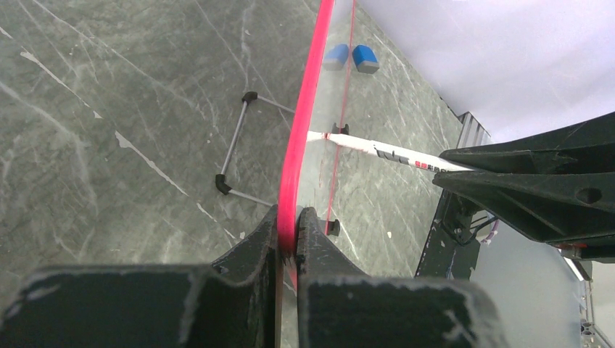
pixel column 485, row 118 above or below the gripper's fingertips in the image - above
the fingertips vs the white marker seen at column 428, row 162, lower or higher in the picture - lower
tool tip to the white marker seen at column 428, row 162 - 10.6 centimeters
